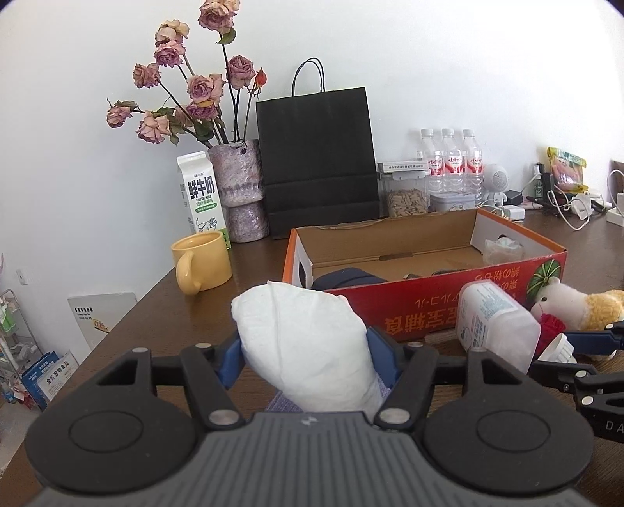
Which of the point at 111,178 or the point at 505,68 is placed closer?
the point at 505,68

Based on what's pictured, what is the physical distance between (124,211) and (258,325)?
0.88m

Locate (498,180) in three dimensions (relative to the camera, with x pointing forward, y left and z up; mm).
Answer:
(651, -511, 217)

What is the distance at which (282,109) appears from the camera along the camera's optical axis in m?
0.59

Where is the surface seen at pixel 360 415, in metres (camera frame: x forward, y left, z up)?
(0.059, -0.012, -0.035)

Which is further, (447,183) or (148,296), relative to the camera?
(447,183)

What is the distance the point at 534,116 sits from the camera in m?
0.62

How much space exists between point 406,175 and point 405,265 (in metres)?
0.26

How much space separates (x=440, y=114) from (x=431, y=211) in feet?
0.91

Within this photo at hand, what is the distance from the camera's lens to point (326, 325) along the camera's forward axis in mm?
137

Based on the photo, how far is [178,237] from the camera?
0.81 m

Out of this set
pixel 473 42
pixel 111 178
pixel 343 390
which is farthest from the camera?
pixel 111 178

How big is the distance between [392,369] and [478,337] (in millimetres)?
149

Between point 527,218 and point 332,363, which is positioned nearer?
point 332,363

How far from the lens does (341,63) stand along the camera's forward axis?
24.69 inches

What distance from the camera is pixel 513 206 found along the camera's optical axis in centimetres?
61.3

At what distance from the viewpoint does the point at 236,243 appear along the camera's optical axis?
2.278 ft

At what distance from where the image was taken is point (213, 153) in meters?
0.61

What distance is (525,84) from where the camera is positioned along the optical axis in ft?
1.94

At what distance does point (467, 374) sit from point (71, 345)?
62.36 inches

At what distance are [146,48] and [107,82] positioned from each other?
17.1cm

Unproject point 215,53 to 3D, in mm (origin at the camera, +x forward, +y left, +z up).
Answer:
(617, 259, 565)

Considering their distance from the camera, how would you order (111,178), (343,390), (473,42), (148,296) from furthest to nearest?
(111,178) > (473,42) > (148,296) > (343,390)
